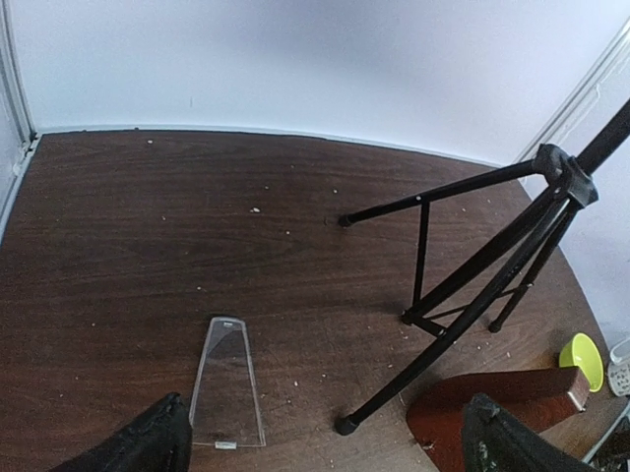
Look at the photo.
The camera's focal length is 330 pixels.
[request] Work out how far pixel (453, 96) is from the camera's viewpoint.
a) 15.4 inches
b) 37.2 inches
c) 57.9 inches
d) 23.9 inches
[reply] d)
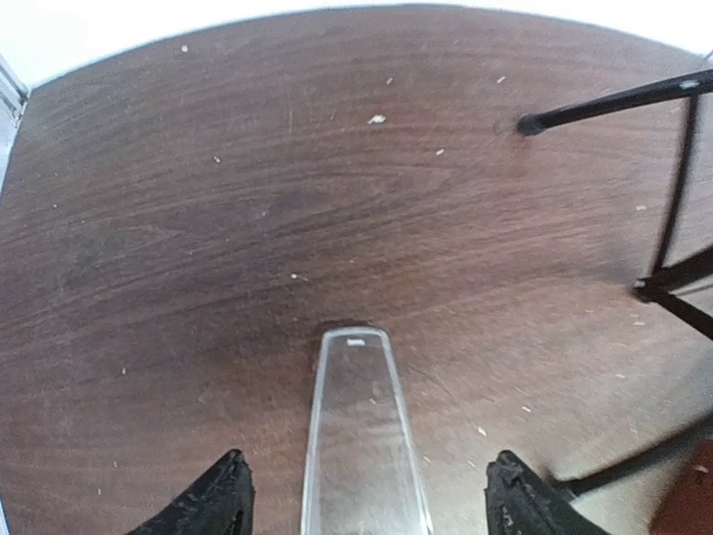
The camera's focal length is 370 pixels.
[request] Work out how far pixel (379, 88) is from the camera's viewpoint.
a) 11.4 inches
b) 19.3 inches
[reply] a)
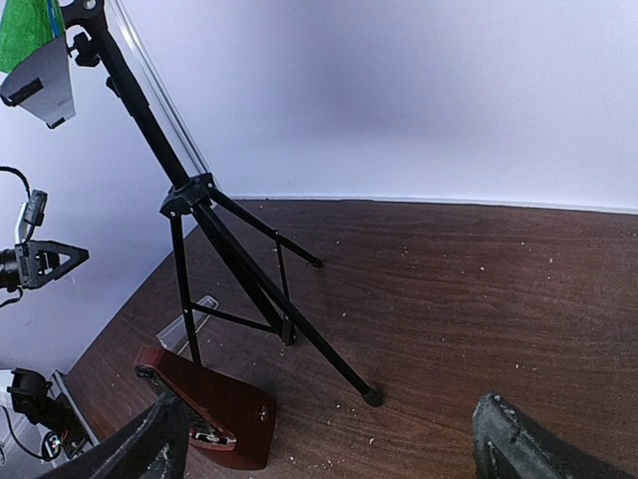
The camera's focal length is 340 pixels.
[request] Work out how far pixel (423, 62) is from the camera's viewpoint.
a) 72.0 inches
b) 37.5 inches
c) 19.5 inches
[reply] c)
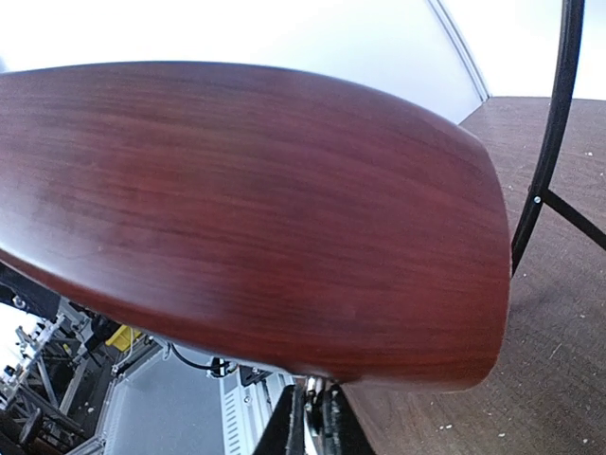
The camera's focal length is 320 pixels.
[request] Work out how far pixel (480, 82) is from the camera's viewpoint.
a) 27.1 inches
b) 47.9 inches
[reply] a)
